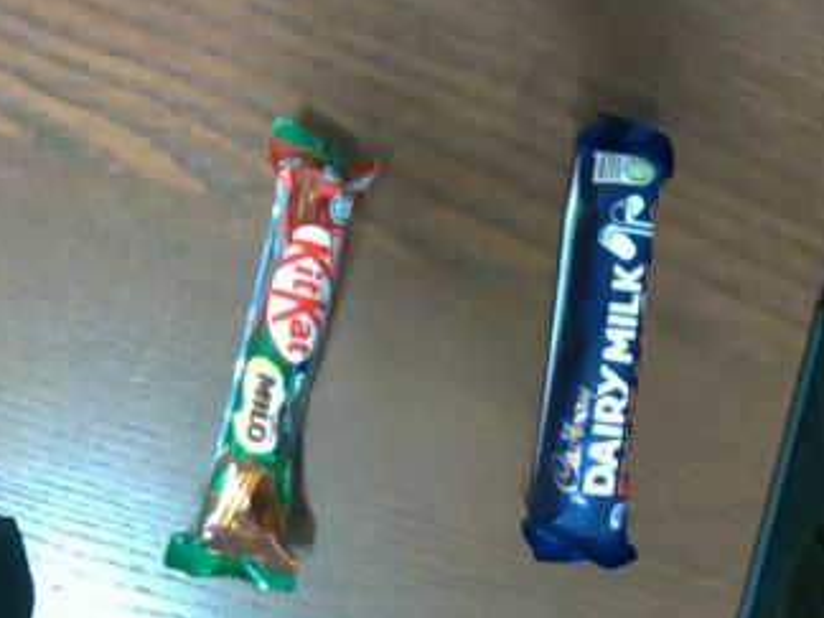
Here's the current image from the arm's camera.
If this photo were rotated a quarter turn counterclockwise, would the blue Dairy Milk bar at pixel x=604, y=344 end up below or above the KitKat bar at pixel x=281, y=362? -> above
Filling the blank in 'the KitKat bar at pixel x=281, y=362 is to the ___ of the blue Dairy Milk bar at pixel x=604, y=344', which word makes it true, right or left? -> left
